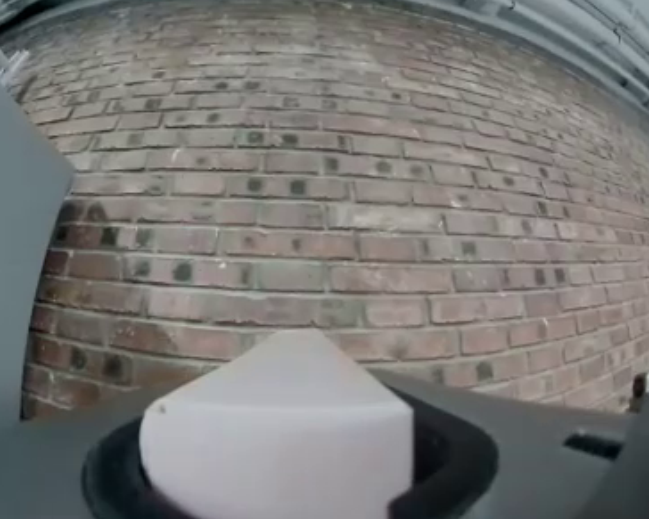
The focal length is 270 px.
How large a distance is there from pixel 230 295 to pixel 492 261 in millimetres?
525

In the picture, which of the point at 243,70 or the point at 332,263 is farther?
the point at 243,70

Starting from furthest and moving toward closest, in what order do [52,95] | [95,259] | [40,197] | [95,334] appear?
[52,95]
[95,259]
[95,334]
[40,197]

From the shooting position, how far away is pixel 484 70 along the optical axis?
775 millimetres

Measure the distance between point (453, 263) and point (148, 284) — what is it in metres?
0.570

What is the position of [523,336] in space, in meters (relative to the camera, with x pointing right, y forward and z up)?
(0.413, 0.501, -0.161)

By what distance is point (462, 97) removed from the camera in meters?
0.690

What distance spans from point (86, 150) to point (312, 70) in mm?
608

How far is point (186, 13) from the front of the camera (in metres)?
0.649

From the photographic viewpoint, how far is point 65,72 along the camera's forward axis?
1.637 feet

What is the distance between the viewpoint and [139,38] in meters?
0.581

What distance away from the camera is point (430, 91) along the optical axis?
668 millimetres

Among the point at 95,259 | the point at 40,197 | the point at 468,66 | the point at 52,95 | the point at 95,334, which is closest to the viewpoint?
the point at 40,197

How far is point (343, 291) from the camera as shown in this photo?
46.4 centimetres

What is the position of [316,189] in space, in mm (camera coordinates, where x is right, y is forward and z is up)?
(-14, 510, 135)

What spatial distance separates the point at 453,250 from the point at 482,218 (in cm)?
12.1

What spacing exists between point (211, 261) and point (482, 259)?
53.0 cm

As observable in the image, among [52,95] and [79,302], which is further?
[52,95]

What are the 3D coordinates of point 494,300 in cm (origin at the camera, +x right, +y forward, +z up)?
(34.3, 51.0, -8.5)

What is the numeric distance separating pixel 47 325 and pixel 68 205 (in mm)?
252

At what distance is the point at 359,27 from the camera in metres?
0.729

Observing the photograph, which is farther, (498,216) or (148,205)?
(498,216)

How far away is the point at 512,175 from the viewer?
0.626 metres
